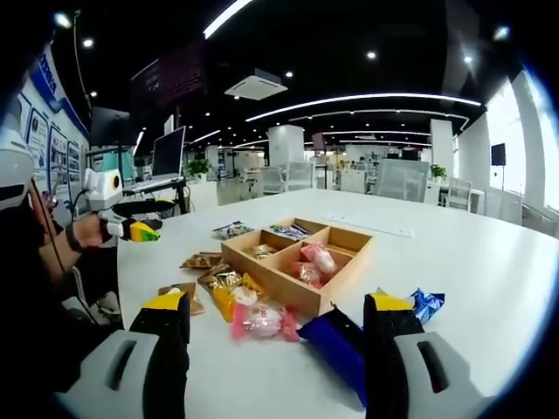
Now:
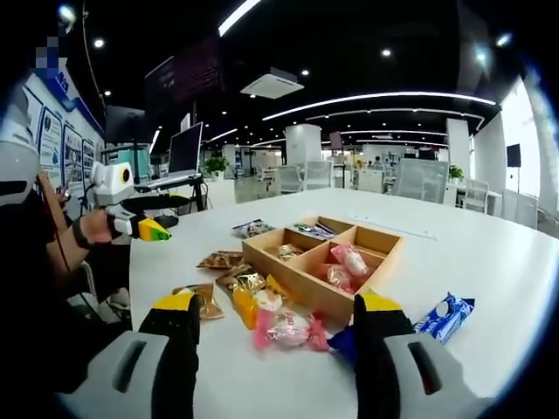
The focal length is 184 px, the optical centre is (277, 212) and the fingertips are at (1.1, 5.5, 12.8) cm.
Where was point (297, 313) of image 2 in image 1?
[270, 307]
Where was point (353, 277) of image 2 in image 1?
[322, 274]
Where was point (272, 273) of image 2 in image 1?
[248, 271]
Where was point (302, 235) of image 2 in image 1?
[277, 235]
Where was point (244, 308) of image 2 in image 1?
[223, 303]
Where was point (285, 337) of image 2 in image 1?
[258, 328]
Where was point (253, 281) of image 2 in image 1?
[231, 279]
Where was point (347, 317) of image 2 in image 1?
[315, 309]
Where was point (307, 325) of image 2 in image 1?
[279, 317]
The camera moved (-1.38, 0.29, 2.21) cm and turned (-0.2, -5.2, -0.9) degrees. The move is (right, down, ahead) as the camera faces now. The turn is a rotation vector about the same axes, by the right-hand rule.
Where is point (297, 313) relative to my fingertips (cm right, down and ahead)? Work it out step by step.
Same point in image 1: (270, 307)
Lens distortion: too large to triangulate
Depth by eye ≈ 19.0 cm
Right of the camera ≈ 2.3 cm
Down from the camera ≈ 11.8 cm
From the fingertips = (right, down, depth) - fingertips = (2.3, 11.8, 19.0) - (1.1, 5.5, 12.8) = (1.2, 6.3, 6.2) cm
Between the fingers? no
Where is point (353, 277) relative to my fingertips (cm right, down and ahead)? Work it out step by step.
Same point in image 1: (322, 274)
Lens distortion: too large to triangulate
Depth by eye ≈ 20.7 cm
Right of the camera ≈ 9.6 cm
Down from the camera ≈ 8.1 cm
From the fingertips = (right, down, depth) - fingertips = (9.6, 8.1, 20.7) - (1.1, 5.5, 12.8) = (8.5, 2.6, 7.9) cm
Between the fingers? no
